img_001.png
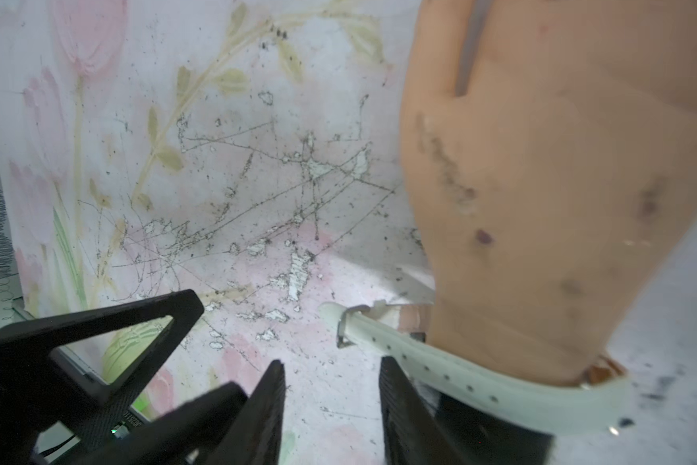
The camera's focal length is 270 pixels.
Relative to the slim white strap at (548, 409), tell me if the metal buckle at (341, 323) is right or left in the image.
Left
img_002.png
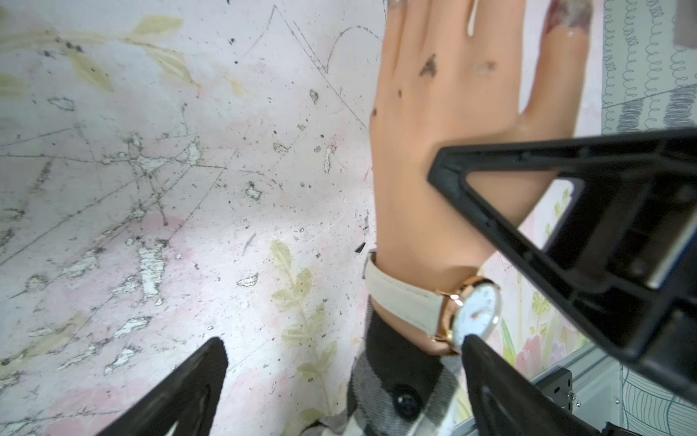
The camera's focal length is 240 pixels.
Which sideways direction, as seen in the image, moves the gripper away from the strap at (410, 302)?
Left
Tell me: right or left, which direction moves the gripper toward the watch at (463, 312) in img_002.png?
Right
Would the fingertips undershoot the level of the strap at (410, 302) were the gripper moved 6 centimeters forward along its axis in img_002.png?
No
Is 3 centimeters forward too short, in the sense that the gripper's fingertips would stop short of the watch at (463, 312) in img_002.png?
No
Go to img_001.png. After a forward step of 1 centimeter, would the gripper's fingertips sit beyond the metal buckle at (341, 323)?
No
